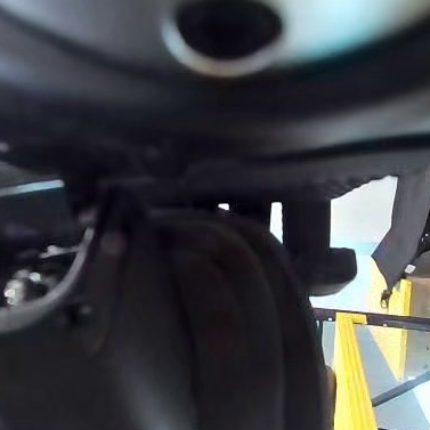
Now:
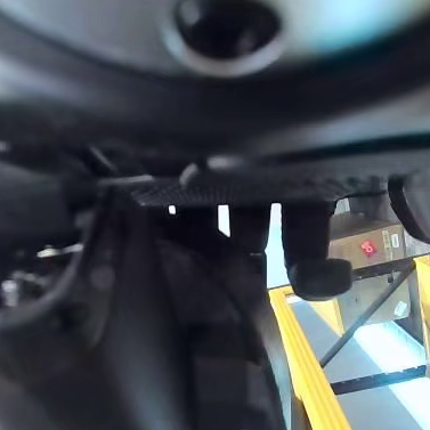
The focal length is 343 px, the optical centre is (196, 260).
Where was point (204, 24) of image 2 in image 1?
on the gripper
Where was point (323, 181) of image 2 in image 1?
on the gripper
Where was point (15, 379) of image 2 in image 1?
on the gripper
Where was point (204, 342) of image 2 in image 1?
moved
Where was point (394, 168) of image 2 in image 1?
on the gripper
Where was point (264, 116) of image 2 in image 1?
on the gripper
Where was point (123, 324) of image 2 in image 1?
on the gripper
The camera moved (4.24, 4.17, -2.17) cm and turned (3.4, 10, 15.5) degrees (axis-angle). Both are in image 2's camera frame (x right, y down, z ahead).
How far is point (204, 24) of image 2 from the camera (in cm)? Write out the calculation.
Match in image 1: it moves with the camera, so can't triangulate
Estimated depth ≈ 4.5 cm
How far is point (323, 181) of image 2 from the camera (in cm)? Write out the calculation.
Match in image 1: it moves with the camera, so can't triangulate
Estimated depth ≈ 6.7 cm
